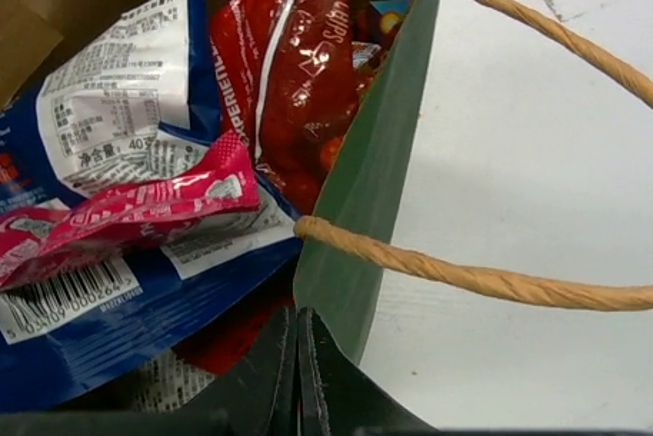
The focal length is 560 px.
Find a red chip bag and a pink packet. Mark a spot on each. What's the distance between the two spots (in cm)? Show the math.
Red chip bag: at (283, 35), depth: about 18.2 cm
Pink packet: at (67, 239), depth: about 15.8 cm
Offset in the image plane: about 9.0 cm
Depth offset = 18.2 - 15.8 = 2.4 cm
Total distance = sqrt(offset in the image plane^2 + depth offset^2) = sqrt(9.0^2 + 2.4^2) = 9.3 cm
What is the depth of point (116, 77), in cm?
18.9
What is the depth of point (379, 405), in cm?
8.7
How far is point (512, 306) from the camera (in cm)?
40.0
